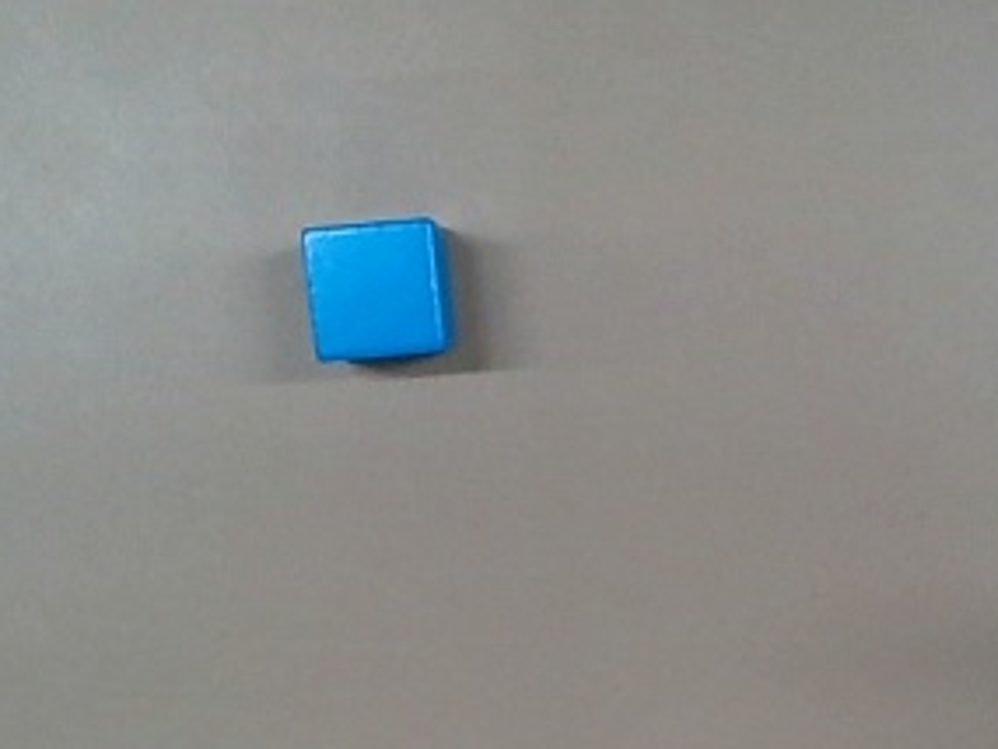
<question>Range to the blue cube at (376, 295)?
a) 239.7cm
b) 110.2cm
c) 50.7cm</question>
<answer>c)</answer>
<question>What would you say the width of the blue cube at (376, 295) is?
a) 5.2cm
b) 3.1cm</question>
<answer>a)</answer>
